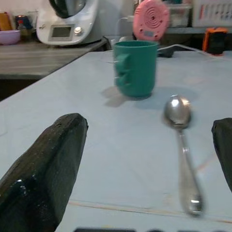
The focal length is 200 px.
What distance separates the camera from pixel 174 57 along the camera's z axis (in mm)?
660

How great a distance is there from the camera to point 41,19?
0.952m

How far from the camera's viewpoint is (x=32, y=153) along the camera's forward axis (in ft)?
0.221

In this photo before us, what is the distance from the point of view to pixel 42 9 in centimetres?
96.4

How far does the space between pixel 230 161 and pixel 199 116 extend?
213 mm

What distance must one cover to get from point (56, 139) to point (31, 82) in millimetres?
569

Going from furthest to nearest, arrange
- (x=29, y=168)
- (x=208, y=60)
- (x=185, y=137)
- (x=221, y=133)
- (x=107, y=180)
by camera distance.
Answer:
(x=208, y=60) > (x=185, y=137) > (x=107, y=180) > (x=221, y=133) > (x=29, y=168)

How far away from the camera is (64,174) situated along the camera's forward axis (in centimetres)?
7.4

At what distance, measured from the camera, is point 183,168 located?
193 millimetres

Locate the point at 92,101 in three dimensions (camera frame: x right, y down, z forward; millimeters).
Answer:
(-41, -26, 354)

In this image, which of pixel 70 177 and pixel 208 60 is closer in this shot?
pixel 70 177

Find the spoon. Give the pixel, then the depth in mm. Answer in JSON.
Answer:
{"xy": [182, 145], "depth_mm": 224}

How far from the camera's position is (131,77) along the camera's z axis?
0.318 metres

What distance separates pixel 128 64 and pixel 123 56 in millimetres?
14

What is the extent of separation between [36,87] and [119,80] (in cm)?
22.0

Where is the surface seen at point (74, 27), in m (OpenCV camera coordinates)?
(-0.188, -0.399, 0.894)

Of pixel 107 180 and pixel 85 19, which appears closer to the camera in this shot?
pixel 107 180

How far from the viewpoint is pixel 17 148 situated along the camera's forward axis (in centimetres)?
24.1
